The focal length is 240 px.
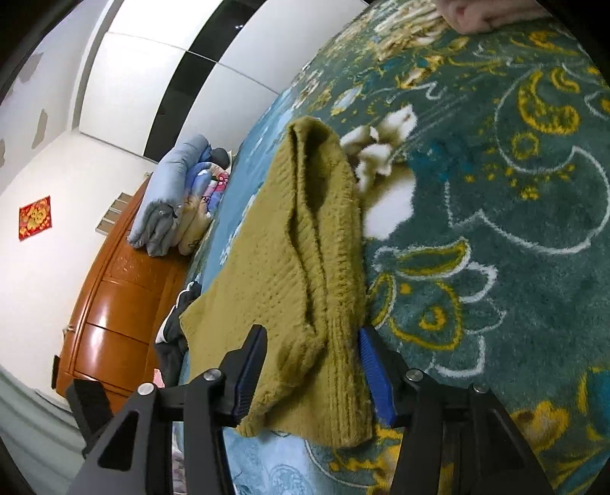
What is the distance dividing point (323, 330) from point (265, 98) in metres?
1.841

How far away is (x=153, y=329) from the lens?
0.965m

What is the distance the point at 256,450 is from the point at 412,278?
0.196 meters

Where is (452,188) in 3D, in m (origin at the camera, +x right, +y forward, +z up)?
(0.074, 0.099, 0.041)

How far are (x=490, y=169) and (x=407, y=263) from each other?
67 mm

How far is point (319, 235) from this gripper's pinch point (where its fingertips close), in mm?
64

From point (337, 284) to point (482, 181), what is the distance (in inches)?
3.71

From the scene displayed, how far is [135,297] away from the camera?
38.21 inches

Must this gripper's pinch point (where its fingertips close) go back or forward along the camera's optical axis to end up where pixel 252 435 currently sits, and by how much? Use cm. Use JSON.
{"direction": "forward", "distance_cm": 2.4}

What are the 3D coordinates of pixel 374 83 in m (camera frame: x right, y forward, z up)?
(0.081, 0.212, 0.224)

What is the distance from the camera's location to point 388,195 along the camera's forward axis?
139 mm

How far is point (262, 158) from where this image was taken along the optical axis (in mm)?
615

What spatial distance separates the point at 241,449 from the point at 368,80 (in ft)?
1.541

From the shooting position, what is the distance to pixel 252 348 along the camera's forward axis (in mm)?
97

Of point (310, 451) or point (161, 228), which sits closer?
point (310, 451)

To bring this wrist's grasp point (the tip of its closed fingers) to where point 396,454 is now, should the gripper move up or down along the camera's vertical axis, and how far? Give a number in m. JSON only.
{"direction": "down", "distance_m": 0.048}

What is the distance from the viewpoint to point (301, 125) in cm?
18.6

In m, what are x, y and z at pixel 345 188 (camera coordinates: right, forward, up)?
(0.027, 0.160, 0.057)

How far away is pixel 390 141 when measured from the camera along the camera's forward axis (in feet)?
0.508

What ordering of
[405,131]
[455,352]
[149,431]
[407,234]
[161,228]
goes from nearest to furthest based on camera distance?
[149,431] → [455,352] → [407,234] → [405,131] → [161,228]

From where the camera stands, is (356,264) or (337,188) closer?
(356,264)

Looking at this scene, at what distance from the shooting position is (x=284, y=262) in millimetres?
161

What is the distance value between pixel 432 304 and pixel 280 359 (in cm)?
8.7

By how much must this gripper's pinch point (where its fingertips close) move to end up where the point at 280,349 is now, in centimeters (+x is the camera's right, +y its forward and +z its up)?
(-1.7, 0.2, -1.2)

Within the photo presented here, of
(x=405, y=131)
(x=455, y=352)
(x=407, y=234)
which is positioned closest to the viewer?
(x=455, y=352)

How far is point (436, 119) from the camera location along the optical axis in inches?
4.65

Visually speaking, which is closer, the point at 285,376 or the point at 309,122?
the point at 285,376
